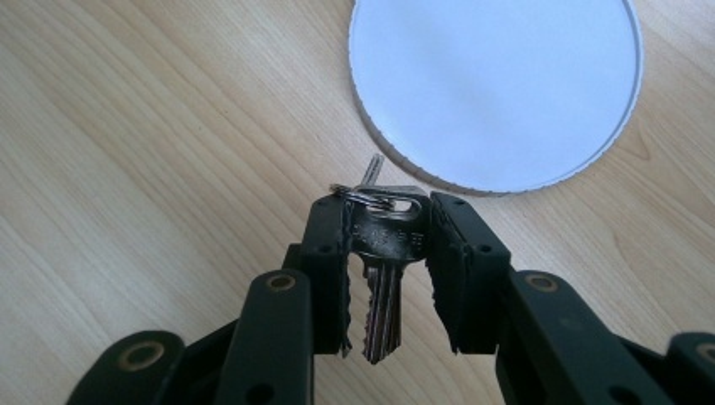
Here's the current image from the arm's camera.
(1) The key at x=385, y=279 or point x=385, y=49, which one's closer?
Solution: the key at x=385, y=279
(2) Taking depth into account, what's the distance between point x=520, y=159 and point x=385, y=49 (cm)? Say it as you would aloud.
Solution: ten centimetres
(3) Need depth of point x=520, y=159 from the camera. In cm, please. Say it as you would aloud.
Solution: twenty centimetres
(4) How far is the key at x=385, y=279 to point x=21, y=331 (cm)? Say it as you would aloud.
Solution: twenty-three centimetres
